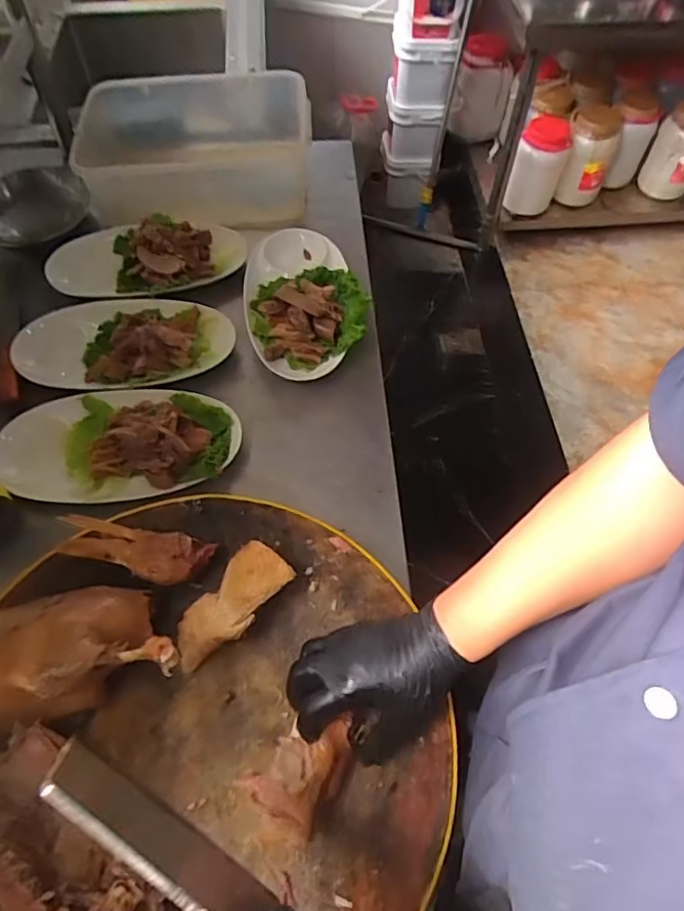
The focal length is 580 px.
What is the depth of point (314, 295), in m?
0.851
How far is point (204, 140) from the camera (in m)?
0.903
